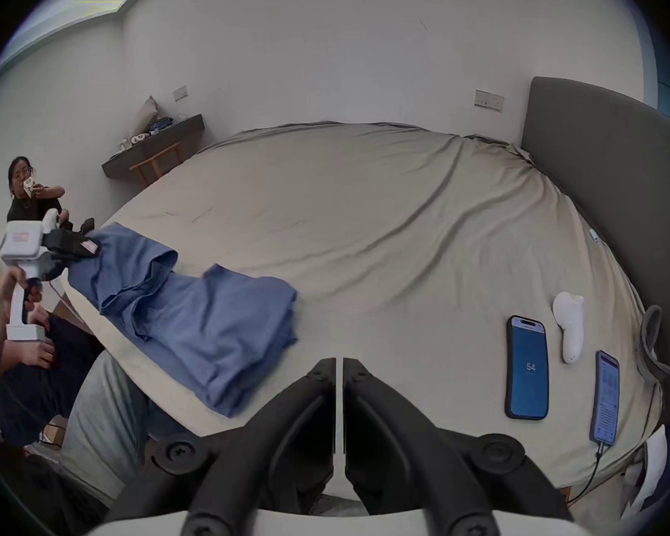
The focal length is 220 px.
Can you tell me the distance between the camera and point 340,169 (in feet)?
2.150

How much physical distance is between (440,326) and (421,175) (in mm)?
499

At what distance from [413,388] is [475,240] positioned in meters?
0.317

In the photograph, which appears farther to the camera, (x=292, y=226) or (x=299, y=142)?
(x=299, y=142)

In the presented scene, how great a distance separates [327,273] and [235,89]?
1654mm

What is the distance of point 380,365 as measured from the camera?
0.821 ft

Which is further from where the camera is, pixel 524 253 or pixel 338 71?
pixel 338 71

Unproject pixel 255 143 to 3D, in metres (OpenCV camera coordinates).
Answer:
(-0.425, -0.656, 1.025)

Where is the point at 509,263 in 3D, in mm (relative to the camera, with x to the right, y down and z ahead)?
(330, -9, 341)

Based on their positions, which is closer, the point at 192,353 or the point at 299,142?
the point at 192,353

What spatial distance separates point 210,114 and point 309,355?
1938mm

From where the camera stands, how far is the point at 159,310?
0.917 feet

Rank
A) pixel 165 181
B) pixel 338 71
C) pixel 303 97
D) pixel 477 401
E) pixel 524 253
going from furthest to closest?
pixel 303 97 → pixel 338 71 → pixel 165 181 → pixel 524 253 → pixel 477 401

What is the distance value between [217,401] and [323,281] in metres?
0.227

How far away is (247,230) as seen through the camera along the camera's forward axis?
0.461 meters

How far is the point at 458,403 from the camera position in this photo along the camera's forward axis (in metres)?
0.205

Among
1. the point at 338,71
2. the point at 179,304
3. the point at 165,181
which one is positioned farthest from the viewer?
the point at 338,71

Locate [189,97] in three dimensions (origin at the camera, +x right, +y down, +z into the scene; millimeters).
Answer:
(-1187, -1380, 1210)

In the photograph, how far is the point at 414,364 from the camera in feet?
0.809

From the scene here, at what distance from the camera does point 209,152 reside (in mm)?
1081

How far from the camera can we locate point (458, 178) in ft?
1.914

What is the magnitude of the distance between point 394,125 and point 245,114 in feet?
3.428

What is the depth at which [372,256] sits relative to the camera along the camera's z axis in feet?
1.240
